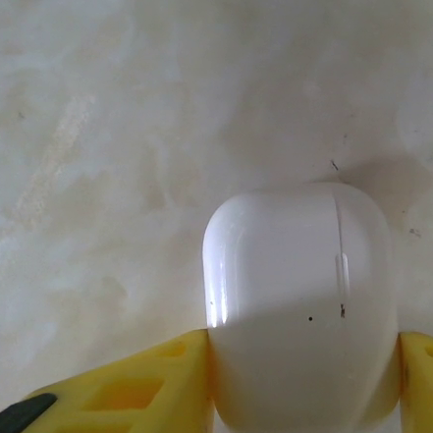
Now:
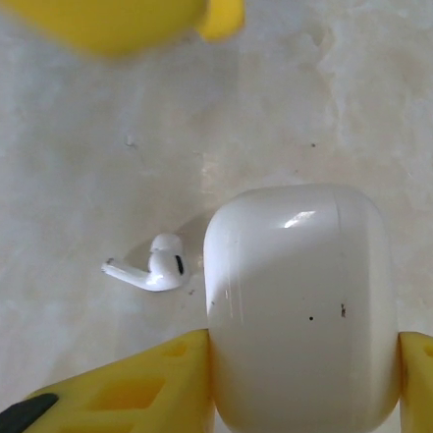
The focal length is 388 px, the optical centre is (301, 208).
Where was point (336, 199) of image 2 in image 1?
moved
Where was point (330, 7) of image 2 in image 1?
out of view
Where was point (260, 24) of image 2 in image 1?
[430, 278]
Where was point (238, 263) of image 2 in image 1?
moved
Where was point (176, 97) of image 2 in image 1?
hidden
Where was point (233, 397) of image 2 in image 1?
moved
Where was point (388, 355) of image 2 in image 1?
moved
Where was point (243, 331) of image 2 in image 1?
moved
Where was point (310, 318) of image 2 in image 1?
moved
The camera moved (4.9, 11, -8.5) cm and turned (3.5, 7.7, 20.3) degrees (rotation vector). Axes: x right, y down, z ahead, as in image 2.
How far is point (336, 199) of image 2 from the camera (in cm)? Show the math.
In image 1: it moved, so can't triangulate
Depth: about 8.8 cm
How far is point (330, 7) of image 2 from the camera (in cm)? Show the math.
In image 1: out of view, so can't triangulate
Depth: about 21.0 cm
